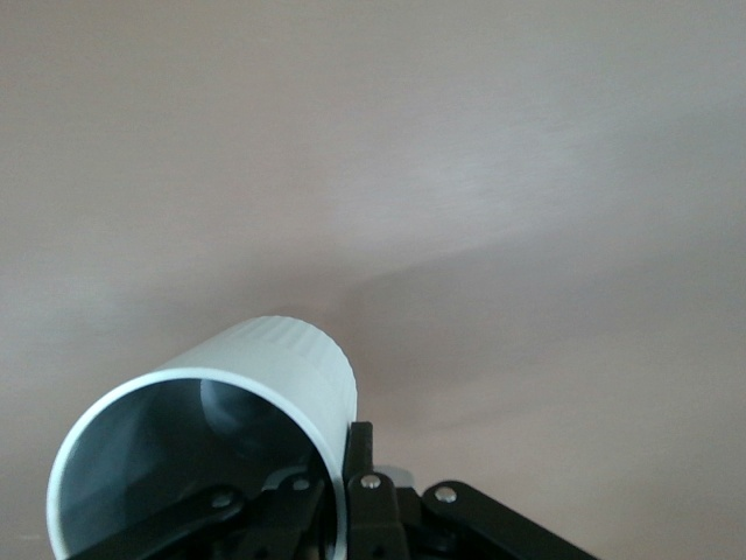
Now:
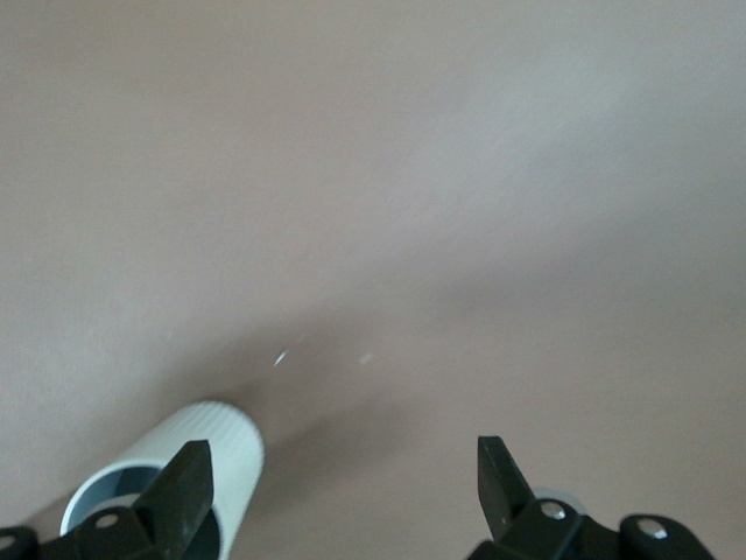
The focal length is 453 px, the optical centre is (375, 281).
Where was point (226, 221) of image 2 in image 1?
out of view
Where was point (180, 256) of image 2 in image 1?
out of view
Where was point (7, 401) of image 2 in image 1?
out of view
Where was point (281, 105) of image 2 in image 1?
out of view
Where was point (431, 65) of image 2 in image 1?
[112, 254]
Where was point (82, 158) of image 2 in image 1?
out of view
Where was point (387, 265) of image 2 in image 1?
[52, 443]
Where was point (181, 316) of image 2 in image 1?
out of view
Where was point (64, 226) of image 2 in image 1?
out of view
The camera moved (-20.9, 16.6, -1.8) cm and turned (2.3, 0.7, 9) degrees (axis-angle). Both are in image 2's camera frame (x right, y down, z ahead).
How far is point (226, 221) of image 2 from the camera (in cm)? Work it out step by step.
Match in image 1: out of view, so can't triangulate
Depth by eye ~ 30.7 cm
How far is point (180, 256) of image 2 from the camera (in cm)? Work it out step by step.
Match in image 1: out of view, so can't triangulate
Depth by eye ~ 30.7 cm
